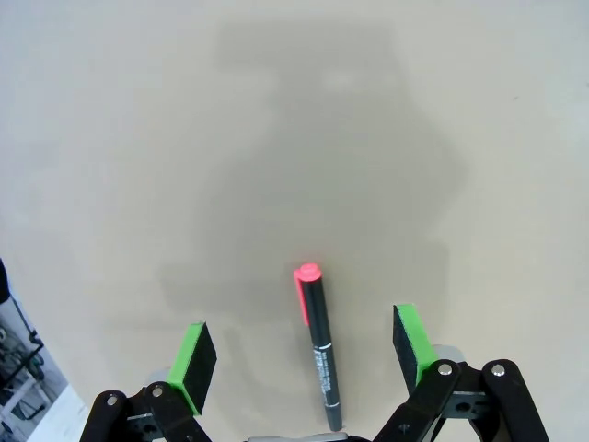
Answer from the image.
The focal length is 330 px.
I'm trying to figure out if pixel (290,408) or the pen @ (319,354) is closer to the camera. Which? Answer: The pen @ (319,354)
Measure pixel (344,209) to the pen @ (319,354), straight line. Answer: Roughly 8.2 cm
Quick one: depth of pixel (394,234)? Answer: Roughly 16.0 cm
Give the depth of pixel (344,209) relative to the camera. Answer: Roughly 15.8 cm
